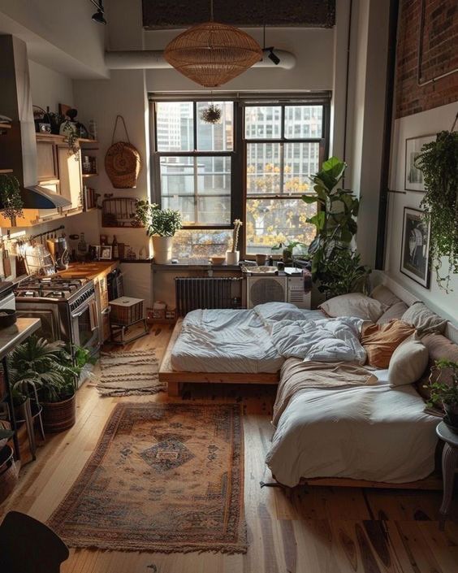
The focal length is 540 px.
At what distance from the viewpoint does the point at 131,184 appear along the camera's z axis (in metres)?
6.66

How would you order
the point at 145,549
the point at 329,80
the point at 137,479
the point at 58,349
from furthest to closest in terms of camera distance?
the point at 329,80
the point at 58,349
the point at 137,479
the point at 145,549

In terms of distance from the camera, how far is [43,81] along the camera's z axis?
18.3ft

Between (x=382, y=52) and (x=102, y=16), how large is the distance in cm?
294

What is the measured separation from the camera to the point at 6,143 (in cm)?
432

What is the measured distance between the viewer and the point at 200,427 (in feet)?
14.5

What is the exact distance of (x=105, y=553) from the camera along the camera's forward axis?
3031mm

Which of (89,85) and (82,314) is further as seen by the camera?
(89,85)

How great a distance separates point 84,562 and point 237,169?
501 cm

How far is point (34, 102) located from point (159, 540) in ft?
14.0

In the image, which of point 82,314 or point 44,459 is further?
point 82,314

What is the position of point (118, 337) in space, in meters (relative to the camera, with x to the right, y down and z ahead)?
(-1.30, 0.60, 6.29)

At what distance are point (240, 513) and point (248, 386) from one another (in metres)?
1.92

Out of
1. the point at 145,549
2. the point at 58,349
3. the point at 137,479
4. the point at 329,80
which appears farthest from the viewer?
the point at 329,80

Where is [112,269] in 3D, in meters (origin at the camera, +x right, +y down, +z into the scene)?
(-1.42, -0.21, 6.52)

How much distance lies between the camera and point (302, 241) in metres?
7.04

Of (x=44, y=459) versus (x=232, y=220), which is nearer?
(x=44, y=459)

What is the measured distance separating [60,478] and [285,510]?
1.56m

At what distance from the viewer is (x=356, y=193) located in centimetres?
618

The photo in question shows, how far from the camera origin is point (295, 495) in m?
3.55

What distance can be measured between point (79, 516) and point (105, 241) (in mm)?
4099

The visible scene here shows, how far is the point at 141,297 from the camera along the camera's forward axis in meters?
6.99

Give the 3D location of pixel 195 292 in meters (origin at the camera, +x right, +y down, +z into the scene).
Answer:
(-0.43, 0.07, 6.87)
